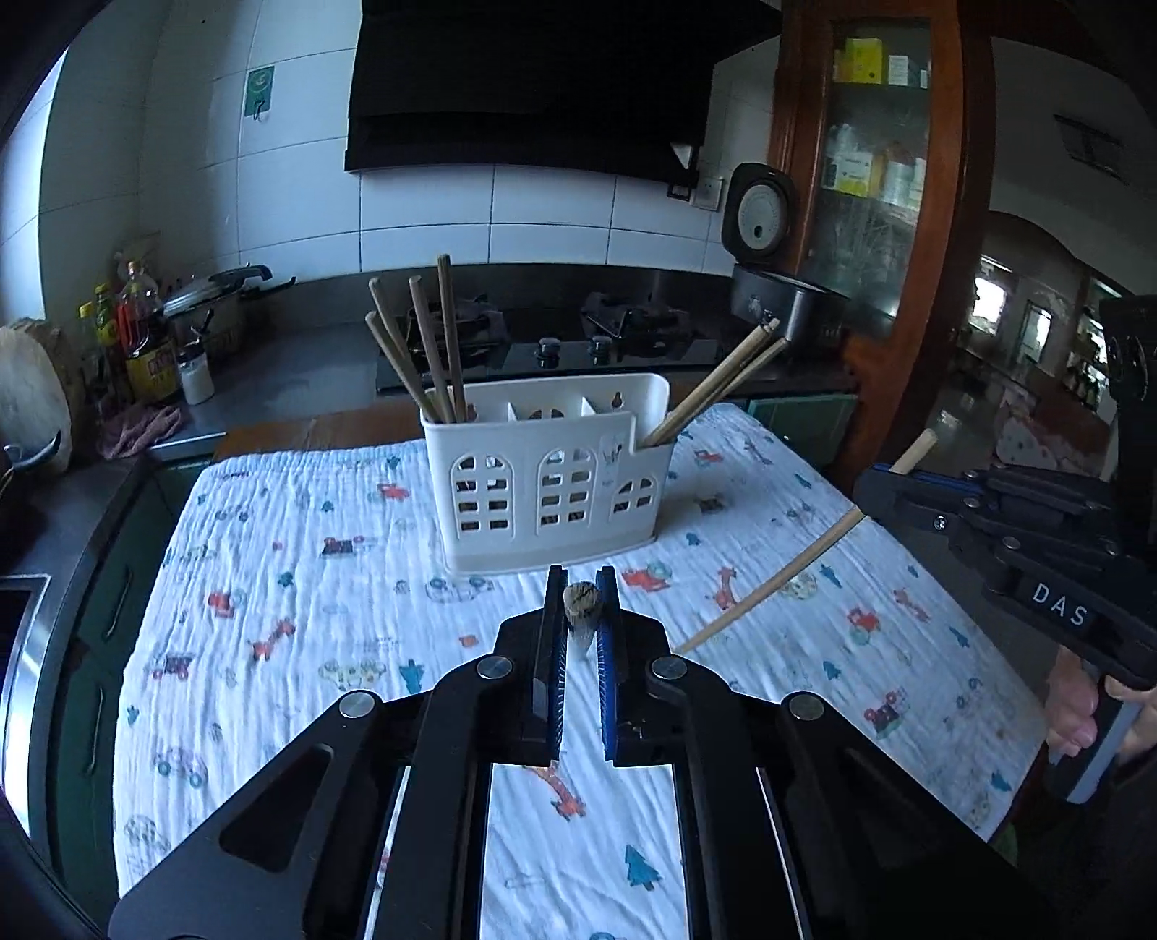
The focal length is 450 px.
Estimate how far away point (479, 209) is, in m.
0.962
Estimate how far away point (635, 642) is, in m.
0.092
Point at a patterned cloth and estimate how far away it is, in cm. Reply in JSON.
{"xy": [303, 582], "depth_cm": 32.4}
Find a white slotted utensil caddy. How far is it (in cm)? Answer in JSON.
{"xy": [544, 481], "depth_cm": 32.8}
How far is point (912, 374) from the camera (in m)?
0.887
